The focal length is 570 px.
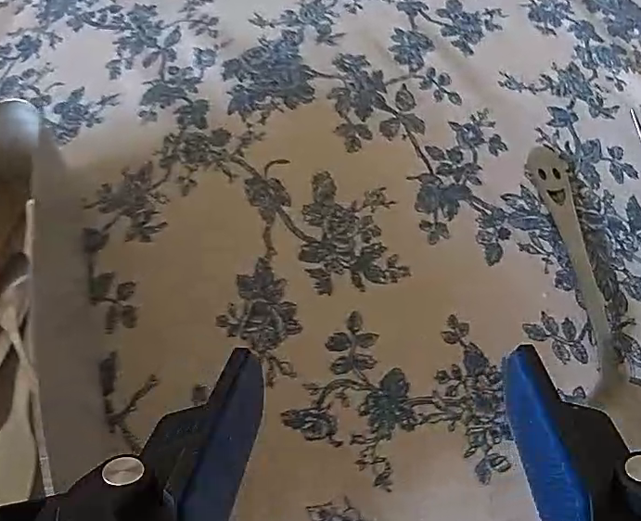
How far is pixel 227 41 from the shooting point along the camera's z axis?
314 mm

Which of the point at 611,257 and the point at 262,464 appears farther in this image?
the point at 611,257

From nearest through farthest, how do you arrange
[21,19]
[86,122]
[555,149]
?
1. [555,149]
2. [86,122]
3. [21,19]

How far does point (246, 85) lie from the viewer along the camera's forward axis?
0.29 m

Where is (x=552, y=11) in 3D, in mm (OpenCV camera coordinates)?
(143, -156, 312)

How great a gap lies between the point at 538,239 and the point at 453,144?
6.3 cm

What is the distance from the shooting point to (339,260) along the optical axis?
0.746ft

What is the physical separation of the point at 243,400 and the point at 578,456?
0.210ft

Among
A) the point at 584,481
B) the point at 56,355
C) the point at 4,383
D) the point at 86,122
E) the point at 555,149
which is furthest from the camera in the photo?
the point at 86,122

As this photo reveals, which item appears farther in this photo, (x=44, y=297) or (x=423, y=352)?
(x=423, y=352)

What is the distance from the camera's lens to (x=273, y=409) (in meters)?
0.20

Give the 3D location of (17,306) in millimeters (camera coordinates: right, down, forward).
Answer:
(-129, 21, 218)

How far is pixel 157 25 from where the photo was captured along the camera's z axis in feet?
1.09

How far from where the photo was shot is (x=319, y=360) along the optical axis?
205mm

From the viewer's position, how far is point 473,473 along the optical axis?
0.582 ft

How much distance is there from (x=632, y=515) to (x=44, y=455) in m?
0.14

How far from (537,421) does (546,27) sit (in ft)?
0.93

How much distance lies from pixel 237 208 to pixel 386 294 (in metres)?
0.08

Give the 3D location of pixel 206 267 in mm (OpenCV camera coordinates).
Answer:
(-47, 3, 231)

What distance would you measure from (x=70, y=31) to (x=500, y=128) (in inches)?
11.21

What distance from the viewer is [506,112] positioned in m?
0.27

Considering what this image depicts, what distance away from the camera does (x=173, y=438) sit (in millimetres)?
94

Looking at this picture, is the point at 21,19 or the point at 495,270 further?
the point at 21,19
